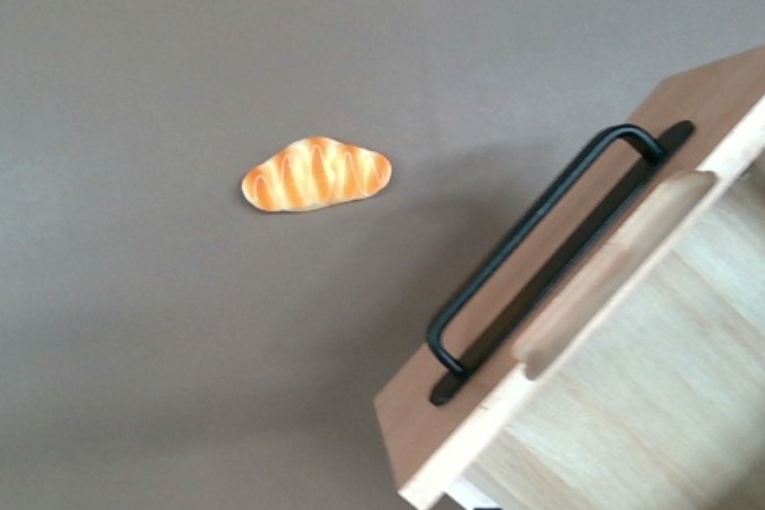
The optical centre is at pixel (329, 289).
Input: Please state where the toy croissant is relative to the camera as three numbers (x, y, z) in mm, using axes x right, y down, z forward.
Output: (-9, -108, 572)
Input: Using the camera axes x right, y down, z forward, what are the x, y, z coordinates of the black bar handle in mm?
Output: (173, -74, 334)
